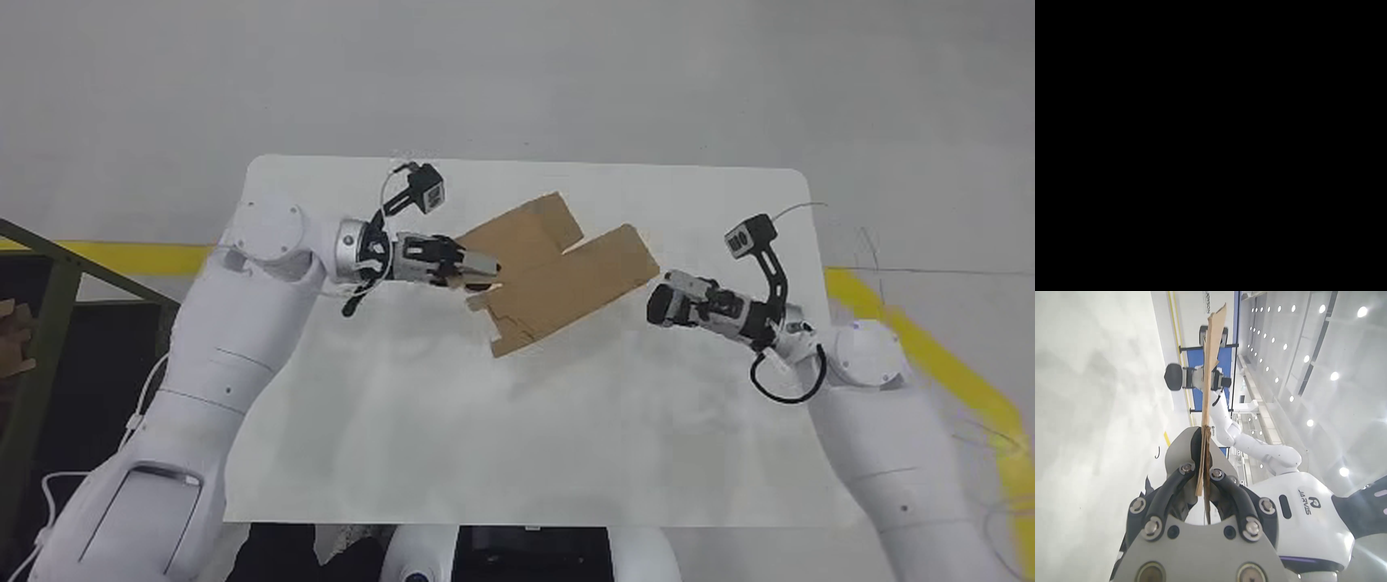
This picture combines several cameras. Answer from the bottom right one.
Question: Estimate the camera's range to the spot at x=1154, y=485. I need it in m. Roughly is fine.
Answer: Around 1.7 m

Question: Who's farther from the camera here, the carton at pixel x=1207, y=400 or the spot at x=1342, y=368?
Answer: The spot at x=1342, y=368

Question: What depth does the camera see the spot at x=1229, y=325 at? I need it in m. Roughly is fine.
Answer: Around 2.4 m

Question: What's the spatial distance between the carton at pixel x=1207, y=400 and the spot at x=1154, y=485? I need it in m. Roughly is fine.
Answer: Around 1.9 m

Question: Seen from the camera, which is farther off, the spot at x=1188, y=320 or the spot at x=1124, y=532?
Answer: The spot at x=1188, y=320

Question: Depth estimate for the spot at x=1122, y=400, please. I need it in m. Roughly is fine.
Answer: Around 0.3 m

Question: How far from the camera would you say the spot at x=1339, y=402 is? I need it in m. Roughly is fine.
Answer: Around 3.3 m

